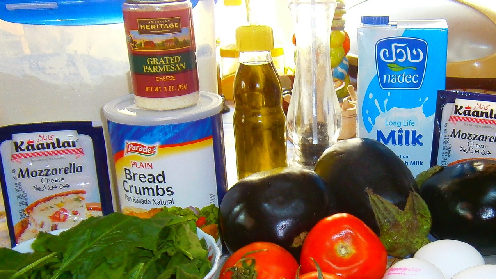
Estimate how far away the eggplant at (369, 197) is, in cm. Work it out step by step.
Edge pixels: (320, 156), (428, 242)
Physical size ≈ 13.4 cm
Size in the image = √((428 - 320)² + (242 - 156)²) = 138 px
Focal length ≈ 600 px
Distance = focal length · physical size / size in the image = 600 · 13.4 / 138 = 58.3 cm
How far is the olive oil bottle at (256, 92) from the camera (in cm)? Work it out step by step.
Edge pixels: (254, 24), (259, 171)
Physical size ≈ 15.9 cm
Size in the image = √((259 - 254)² + (171 - 24)²) = 147 px
Distance = focal length · physical size / size in the image = 600 · 15.9 / 147 = 64.9 cm
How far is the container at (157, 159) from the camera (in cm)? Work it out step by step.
Edge pixels: (110, 150), (224, 150)
Physical size ≈ 10.6 cm
Size in the image = 224 - 110 = 114 px
Distance = focal length · physical size / size in the image = 600 · 10.6 / 114 = 55.8 cm
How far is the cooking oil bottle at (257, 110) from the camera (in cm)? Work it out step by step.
Edge pixels: (257, 25), (261, 171)
Physical size ≈ 15.8 cm
Size in the image = √((261 - 257)² + (171 - 25)²) = 146 px
Distance = focal length · physical size / size in the image = 600 · 15.8 / 146 = 64.9 cm
